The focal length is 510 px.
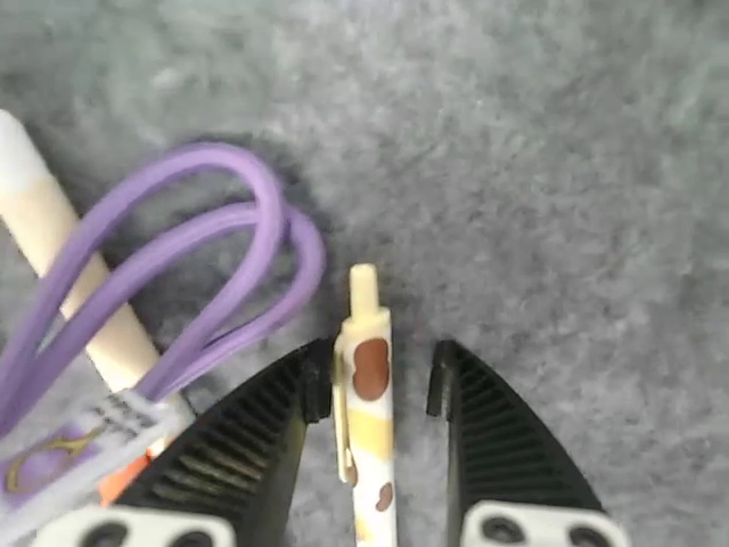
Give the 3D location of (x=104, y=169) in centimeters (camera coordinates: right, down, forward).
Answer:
(-5.8, -2.2, 11.0)

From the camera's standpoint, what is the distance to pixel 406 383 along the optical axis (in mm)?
125

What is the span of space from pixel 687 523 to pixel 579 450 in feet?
0.129

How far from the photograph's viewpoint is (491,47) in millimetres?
101

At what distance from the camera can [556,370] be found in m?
0.123

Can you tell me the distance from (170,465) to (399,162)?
2.82 inches

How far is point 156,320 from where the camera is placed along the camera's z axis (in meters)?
0.121

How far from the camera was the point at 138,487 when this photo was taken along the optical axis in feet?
0.270

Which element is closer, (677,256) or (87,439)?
(87,439)

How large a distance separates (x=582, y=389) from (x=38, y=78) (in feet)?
0.453

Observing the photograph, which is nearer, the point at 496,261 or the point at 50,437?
the point at 50,437

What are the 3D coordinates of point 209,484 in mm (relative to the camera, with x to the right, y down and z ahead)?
(-27, 34, 83)

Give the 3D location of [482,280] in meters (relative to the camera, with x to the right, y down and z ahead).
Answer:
(0.024, 0.001, 0.116)

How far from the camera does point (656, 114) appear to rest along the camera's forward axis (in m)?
0.104

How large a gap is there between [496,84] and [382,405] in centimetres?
7.2

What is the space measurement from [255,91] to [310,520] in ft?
0.355

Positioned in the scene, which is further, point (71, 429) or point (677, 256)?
point (677, 256)

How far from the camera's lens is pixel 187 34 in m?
0.102

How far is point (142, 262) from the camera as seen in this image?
10.6cm

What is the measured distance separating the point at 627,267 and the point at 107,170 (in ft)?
0.377

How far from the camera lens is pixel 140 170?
10.7 centimetres
